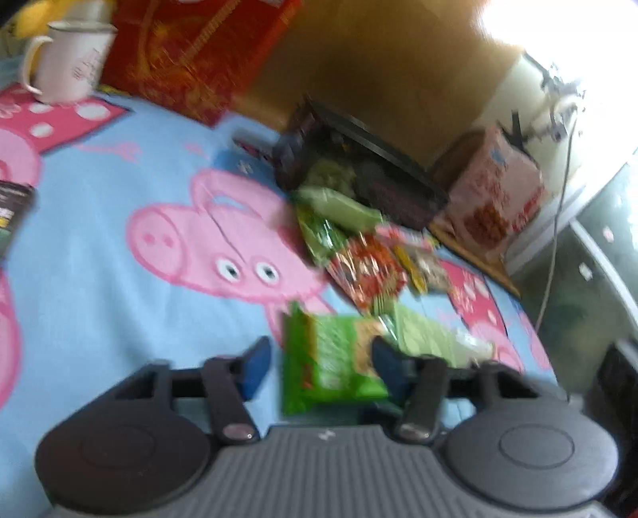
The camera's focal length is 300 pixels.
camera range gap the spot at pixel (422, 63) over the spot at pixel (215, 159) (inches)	4.2
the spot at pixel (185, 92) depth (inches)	10.7
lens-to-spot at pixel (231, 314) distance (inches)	6.5
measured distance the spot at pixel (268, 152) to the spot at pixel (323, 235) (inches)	6.4
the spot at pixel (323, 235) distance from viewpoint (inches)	9.9
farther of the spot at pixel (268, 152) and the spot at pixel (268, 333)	spot at pixel (268, 152)
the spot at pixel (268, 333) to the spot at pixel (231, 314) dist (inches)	1.0
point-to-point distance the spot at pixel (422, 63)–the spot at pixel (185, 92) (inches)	14.0
